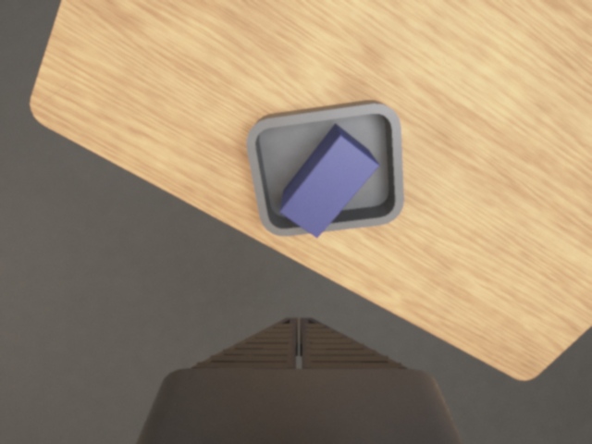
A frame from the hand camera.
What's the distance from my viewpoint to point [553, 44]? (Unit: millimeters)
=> 328 millimeters
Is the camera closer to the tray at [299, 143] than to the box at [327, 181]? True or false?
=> false
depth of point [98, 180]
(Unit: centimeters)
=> 38.1 centimeters
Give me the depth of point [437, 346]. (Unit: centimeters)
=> 44.7 centimeters
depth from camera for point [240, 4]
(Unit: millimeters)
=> 322 millimeters
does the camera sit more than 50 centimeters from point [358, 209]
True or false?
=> false
